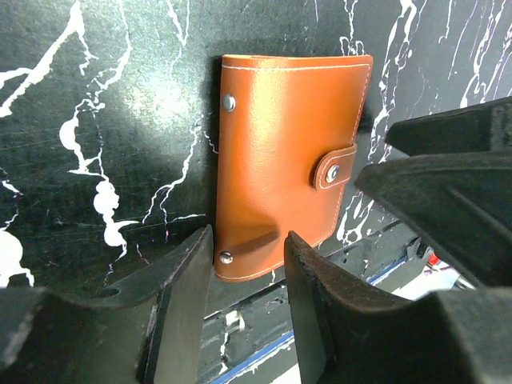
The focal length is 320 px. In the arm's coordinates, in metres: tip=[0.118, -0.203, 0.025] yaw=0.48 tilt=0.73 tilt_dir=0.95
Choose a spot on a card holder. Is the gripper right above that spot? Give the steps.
Card holder: pixel (290, 110)
Going straight down, the gripper lands at: (246, 234)
Error right in the picture ≈ 0.017 m
Error up in the picture ≈ 0.057 m
Picture right, in the arm's axes = (cos(yaw), sin(yaw)) = (cos(0.48), sin(0.48)) = (0.887, 0.462)
Picture up, in the arm's axes = (-sin(yaw), cos(yaw)) = (-0.462, 0.887)
Move = error right × picture right + error up × picture up = 0.017 × (0.887, 0.462) + 0.057 × (-0.462, 0.887) = (-0.011, 0.058) m
New position = tip + move = (0.118, -0.203) + (-0.011, 0.058) = (0.107, -0.145) m
Length of the move = √((-0.011)² + 0.058²) = 0.059 m
Lined up (within 0.02 m)? 0.059 ≥ 0.02, so no
